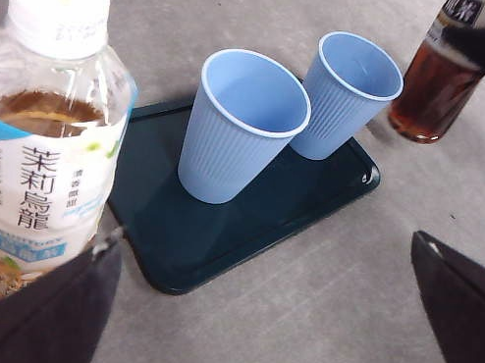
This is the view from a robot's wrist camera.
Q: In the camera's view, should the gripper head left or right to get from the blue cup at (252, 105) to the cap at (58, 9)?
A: left
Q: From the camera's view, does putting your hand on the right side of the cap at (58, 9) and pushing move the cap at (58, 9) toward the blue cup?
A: no
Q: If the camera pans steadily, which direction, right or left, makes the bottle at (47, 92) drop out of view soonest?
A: right
